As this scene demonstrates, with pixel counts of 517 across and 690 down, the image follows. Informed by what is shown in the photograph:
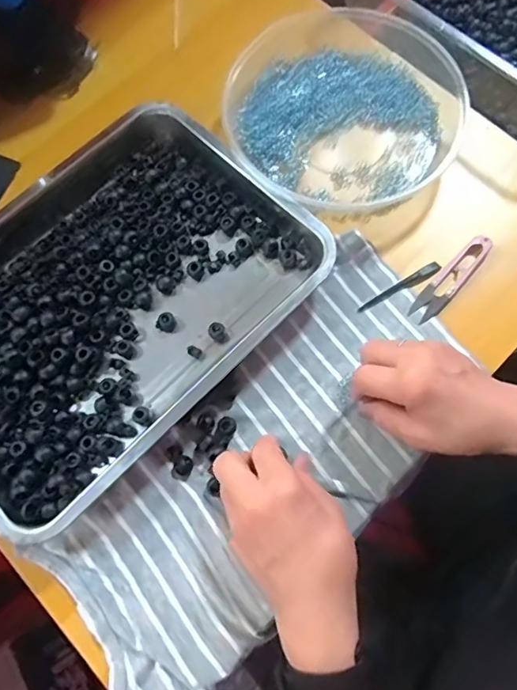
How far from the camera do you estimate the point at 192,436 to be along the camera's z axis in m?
0.425

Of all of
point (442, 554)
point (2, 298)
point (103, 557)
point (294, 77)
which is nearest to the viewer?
point (103, 557)

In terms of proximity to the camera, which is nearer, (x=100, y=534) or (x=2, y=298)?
(x=100, y=534)

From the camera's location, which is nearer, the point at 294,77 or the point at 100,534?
the point at 100,534

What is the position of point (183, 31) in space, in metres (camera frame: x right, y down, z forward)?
(-0.079, -0.336, 0.540)

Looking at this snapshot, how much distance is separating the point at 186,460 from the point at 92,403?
0.092m

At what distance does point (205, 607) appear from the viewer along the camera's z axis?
1.276 feet

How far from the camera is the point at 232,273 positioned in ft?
1.526

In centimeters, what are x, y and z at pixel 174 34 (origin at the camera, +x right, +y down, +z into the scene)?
(-8.9, -33.2, 54.0)

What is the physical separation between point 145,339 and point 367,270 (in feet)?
0.691

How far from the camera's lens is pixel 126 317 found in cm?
45.5

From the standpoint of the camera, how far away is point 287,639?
1.077 feet

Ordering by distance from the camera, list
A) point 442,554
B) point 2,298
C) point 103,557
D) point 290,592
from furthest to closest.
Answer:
point 442,554 > point 2,298 > point 103,557 > point 290,592

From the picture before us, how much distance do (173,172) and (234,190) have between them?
0.213 feet

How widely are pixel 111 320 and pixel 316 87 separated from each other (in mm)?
308

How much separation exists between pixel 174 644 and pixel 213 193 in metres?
0.381

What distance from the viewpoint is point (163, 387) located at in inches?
17.16

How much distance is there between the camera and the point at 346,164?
1.599ft

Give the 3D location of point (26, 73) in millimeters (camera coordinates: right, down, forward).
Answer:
(-233, -274, 518)

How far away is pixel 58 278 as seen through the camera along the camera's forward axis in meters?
0.454

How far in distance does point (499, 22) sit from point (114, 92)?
0.443m

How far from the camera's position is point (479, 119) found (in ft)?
1.622
